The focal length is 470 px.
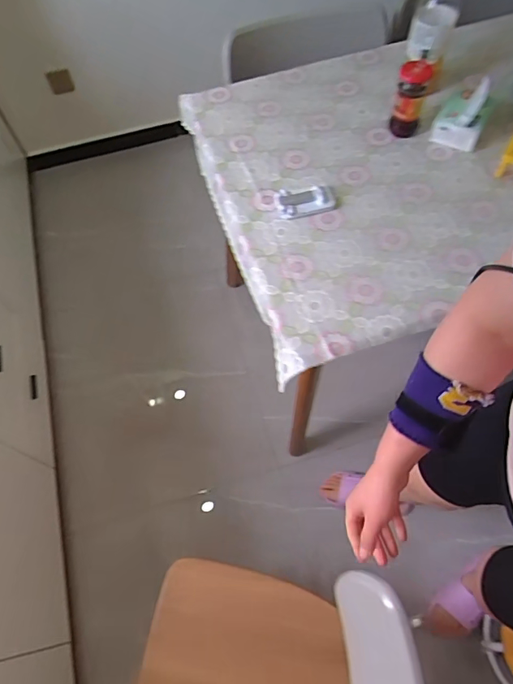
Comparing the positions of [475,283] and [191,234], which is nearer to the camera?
[475,283]

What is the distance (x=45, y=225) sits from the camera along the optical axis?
2023 mm

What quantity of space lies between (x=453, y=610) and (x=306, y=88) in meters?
1.379

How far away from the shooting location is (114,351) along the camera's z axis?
1.733m

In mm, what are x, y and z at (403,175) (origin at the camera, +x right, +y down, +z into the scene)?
(298, -339, 945)

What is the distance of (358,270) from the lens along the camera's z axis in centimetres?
85.9

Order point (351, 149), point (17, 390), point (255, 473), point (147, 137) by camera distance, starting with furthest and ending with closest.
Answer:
point (147, 137) > point (255, 473) > point (17, 390) > point (351, 149)

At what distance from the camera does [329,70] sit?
111.7 cm

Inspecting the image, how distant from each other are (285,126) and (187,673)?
1121mm

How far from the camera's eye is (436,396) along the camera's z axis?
1.709 feet

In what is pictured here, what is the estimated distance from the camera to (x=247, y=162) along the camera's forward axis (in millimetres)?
1011

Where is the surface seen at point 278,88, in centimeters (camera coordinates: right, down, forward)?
(5.1, -59.9, 110.3)

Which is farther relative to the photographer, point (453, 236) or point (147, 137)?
point (147, 137)

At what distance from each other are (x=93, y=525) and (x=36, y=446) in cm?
32.8

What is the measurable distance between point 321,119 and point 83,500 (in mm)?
1304

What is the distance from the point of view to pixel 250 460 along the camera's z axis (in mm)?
1525

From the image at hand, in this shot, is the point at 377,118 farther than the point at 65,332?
No

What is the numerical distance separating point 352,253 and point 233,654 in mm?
793

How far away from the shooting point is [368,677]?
30.06 inches

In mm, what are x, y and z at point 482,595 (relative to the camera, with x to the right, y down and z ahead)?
(408, 457, 839)

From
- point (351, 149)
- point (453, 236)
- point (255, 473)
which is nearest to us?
point (453, 236)

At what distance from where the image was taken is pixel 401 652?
781 millimetres

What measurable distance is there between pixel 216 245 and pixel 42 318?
2.319 feet
